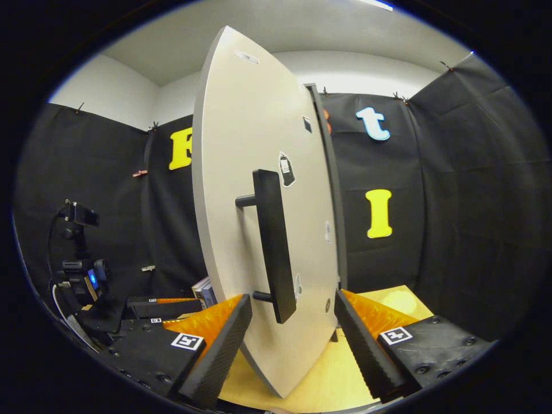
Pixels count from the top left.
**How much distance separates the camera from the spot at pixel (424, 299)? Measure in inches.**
29.6

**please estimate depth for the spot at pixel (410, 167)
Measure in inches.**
35.0

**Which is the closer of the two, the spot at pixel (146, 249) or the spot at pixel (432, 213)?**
spot at pixel (432, 213)

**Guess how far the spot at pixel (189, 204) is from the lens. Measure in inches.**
40.3

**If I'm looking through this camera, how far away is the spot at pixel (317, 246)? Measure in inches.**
12.0

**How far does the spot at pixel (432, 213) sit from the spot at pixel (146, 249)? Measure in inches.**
72.4

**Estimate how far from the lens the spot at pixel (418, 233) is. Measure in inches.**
34.3

